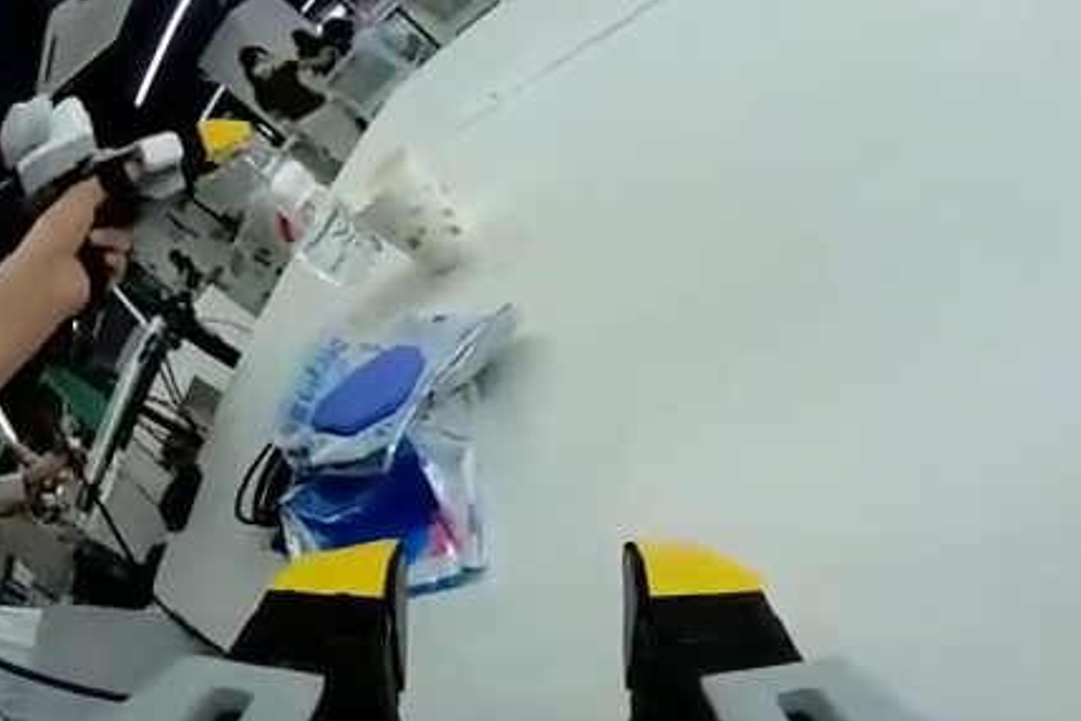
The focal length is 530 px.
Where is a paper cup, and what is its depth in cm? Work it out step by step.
Position in the image: (411, 210)
Opposite edges: (396, 249), (439, 184)
Apparent size = sqrt((439 - 396)^2 + (249 - 184)^2) = 78 px
Actual size: about 5.6 cm
Depth = focal length * actual size / apparent size = 530 * 5.6 / 78 = 38.1 cm
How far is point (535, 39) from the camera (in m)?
0.623
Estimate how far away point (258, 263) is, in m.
4.450
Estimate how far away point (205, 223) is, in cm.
460.2
